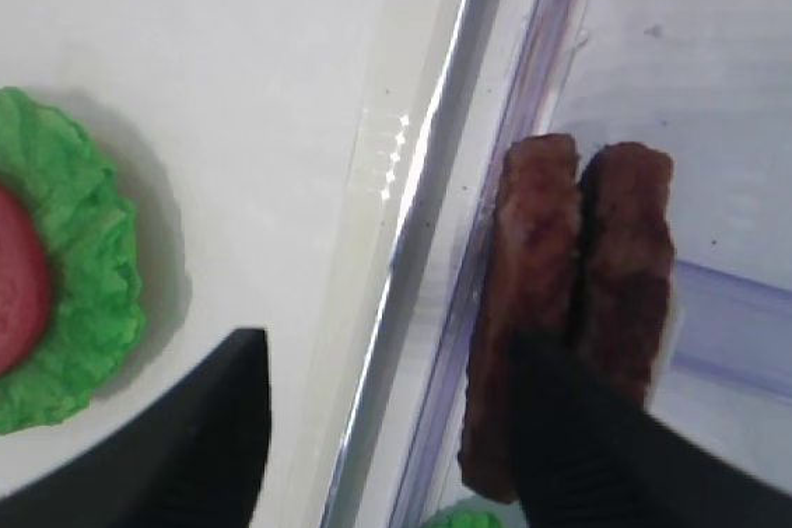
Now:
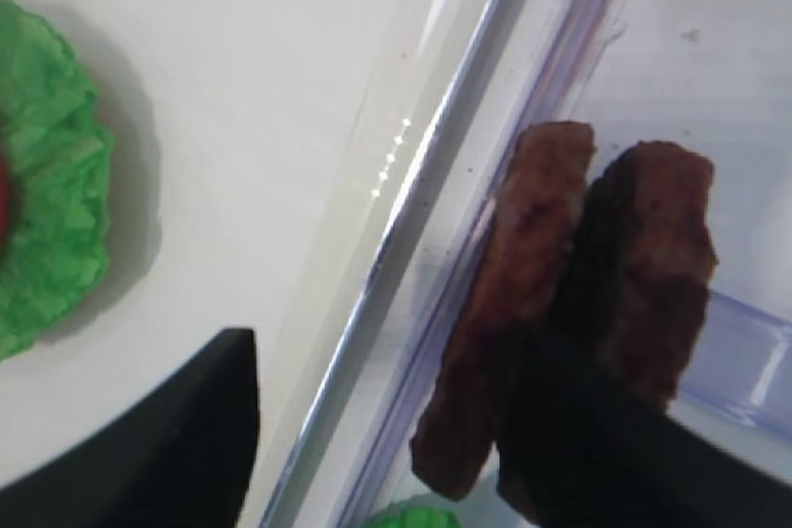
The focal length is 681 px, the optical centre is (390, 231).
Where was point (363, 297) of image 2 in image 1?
[381, 320]
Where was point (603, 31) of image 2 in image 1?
[569, 41]
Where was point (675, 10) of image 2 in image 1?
[634, 10]
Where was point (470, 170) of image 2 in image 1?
[464, 187]
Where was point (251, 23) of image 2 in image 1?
[243, 82]
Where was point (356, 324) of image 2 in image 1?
[378, 346]
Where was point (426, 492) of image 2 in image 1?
[471, 497]
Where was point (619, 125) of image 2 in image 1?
[599, 125]
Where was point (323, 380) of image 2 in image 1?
[356, 402]
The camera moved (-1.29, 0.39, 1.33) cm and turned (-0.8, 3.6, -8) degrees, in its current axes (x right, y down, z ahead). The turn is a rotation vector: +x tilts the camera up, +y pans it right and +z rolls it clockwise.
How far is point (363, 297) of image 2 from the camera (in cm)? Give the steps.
Match in image 1: (381, 320)
Lens distortion: small
With the camera's turn undone = (381, 320) rotated by (0.8, -3.6, 8) degrees = (327, 306)
Shift in x = 327 − 363 = -36 px
Pixels from centre = 327 − 390 = -63 px
Depth = (focal length × move right − pixels from centre × move ahead) ÷ shift = (681 × (-1.29) − (-63) × 1.33) ÷ (-36) = (-878.49 − (-83.79)) ÷ (-36) = -794.7 ÷ (-36) = 22.1 cm
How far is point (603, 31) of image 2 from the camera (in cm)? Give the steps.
Match in image 1: (569, 41)
Lens distortion: small
With the camera's turn undone = (569, 41) rotated by (0.8, -3.6, 8) degrees = (550, 57)
Shift in x = 550 − 603 = -53 px
Pixels from centre = 550 − 390 = 160 px
Depth = (focal length × move right − pixels from centre × move ahead) ÷ shift = (681 × (-1.29) − 160 × 1.33) ÷ (-53) = (-878.49 − 212.8) ÷ (-53) = -1091.29 ÷ (-53) = 20.6 cm
